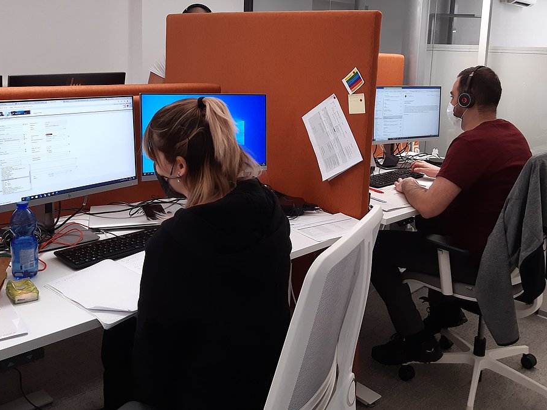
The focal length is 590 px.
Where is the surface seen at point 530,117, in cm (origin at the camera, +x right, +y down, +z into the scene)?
(150, -51, 340)

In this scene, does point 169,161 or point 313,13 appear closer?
point 169,161

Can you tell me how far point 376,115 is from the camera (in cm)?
299

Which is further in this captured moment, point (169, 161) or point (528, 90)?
point (528, 90)

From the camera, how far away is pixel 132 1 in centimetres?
454

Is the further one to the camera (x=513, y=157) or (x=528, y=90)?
(x=528, y=90)

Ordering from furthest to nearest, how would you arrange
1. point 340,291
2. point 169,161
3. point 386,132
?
point 386,132 → point 169,161 → point 340,291

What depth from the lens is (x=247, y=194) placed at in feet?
3.99

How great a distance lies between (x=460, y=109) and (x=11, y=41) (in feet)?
9.92

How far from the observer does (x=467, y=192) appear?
7.32 ft

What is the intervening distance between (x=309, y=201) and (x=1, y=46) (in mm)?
2695

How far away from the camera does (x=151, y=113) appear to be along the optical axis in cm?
210

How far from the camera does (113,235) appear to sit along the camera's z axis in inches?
74.1

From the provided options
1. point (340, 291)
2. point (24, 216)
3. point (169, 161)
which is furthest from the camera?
point (24, 216)

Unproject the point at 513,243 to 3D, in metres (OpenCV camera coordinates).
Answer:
(0.80, 0.13, 1.94)

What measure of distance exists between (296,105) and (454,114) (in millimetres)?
718

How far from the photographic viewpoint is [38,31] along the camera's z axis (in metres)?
4.08

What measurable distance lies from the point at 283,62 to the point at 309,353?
1563 millimetres

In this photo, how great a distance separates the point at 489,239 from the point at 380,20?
2.75ft

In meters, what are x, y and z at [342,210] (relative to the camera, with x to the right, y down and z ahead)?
(0.26, 0.02, 2.24)

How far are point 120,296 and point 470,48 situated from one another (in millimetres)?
3081

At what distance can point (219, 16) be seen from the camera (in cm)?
244

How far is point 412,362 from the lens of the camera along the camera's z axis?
8.23 feet
